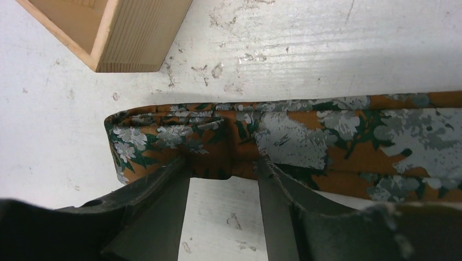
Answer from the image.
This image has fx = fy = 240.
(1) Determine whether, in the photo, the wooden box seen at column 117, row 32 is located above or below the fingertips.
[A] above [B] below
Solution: [A]
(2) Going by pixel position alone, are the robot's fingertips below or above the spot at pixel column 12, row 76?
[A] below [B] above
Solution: [A]
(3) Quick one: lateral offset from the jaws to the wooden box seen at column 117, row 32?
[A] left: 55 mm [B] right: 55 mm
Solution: [A]
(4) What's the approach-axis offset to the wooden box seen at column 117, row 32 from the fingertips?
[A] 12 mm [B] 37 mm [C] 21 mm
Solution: [B]
